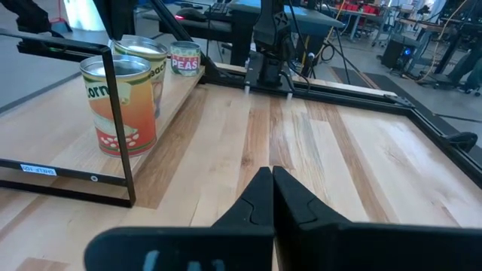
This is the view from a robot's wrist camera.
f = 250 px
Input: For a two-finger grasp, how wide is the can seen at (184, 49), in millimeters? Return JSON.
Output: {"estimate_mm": 58}
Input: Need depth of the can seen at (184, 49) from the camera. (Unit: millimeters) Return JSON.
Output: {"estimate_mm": 489}
